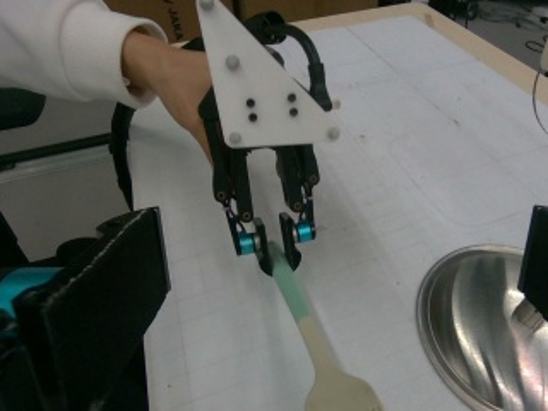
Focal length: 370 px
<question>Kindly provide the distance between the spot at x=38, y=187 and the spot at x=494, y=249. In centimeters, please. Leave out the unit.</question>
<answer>149.3</answer>
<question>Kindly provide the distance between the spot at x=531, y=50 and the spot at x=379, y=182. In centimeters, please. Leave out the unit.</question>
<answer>203.5</answer>
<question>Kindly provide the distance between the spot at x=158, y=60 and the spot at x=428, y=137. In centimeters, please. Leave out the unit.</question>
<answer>29.6</answer>
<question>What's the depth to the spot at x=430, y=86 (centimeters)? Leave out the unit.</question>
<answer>48.9</answer>
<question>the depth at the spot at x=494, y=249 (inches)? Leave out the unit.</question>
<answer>11.9</answer>
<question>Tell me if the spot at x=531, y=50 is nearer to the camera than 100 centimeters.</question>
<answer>no</answer>
